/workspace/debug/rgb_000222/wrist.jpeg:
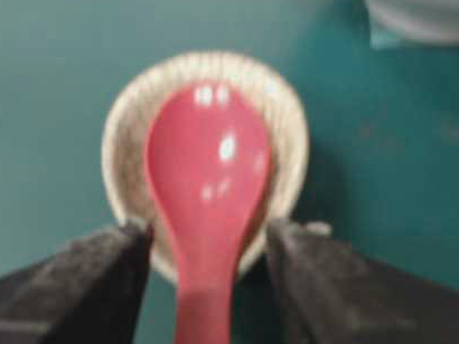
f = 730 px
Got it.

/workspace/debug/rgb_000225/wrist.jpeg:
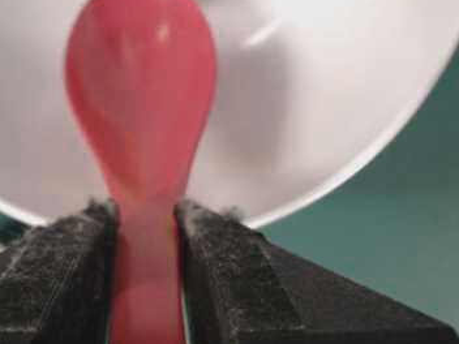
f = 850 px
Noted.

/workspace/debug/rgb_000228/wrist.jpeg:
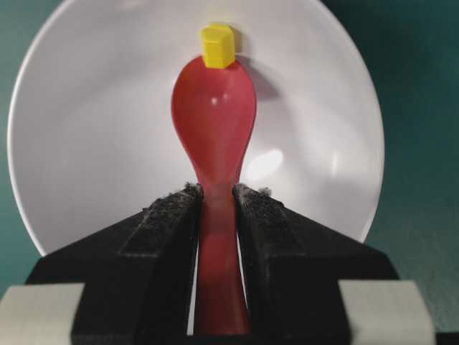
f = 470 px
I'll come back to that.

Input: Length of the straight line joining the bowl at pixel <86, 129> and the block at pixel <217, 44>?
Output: 7.8 centimeters.
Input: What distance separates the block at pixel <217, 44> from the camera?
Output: 18.7 centimeters.
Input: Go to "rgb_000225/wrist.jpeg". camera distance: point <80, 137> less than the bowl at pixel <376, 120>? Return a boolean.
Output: False
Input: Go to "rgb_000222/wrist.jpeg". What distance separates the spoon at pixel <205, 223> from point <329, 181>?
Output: 5.6 centimeters.
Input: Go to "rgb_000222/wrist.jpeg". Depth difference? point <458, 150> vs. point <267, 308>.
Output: 3.7 centimeters.
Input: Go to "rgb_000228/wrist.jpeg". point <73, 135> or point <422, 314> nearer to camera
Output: Point <422, 314>.
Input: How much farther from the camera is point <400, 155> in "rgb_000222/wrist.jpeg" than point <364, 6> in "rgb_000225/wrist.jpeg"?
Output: 5.3 centimeters.
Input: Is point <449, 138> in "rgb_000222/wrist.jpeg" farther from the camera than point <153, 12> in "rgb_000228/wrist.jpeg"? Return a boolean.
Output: True
